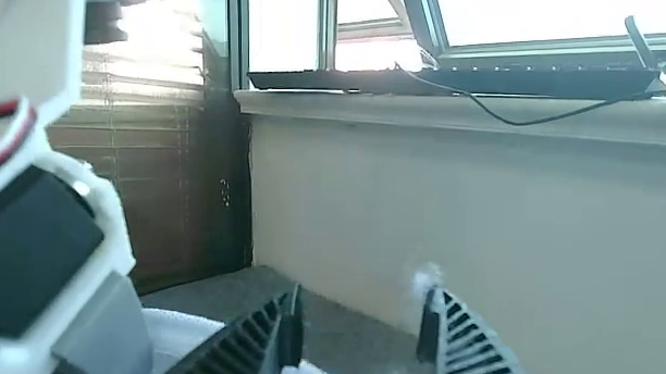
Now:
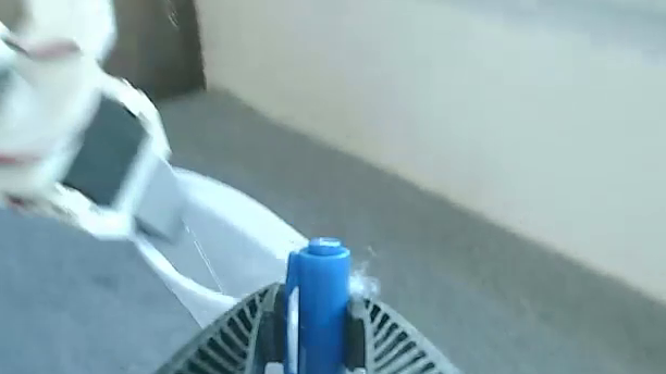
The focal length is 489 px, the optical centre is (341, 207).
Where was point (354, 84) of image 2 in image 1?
[408, 255]
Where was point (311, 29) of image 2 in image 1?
[362, 203]
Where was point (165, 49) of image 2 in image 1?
[216, 229]
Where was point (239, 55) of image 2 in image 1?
[288, 234]
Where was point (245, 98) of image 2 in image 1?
[292, 277]
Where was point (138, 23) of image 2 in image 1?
[192, 204]
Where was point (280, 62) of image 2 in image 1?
[329, 238]
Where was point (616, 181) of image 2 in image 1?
out of view
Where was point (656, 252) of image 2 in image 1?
out of view
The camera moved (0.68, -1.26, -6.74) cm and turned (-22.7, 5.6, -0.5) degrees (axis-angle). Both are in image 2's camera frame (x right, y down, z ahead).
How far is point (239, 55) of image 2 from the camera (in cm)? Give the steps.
In image 1: (288, 234)
Lens distortion: small
Without the rotation = (288, 234) rotated by (22.7, -5.6, 0.5) degrees = (234, 31)
Parallax in y = 31 - 55 = -24 px
Pixels from centre = 31 - 207 = -176 px
Depth = (focal length × move down - pixels from centre × move ahead) / parallax = (489 × (-1.26) - (-176) × (-6.74)) / (-24) = (-616.14 - 1186.24) / (-24) = -1802.38 / (-24) = 75.1 cm
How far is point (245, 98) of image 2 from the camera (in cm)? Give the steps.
In image 1: (292, 277)
Lens distortion: small
Without the rotation = (292, 277) rotated by (22.7, -5.6, 0.5) degrees = (241, 79)
Parallax in y = 79 - 98 = -19 px
Pixels from centre = 79 - 207 = -128 px
Depth = (focal length × move down - pixels from centre × move ahead) / parallax = (489 × (-1.26) - (-128) × (-6.74)) / (-19) = (-616.14 - 862.72) / (-19) = -1478.86 / (-19) = 77.8 cm
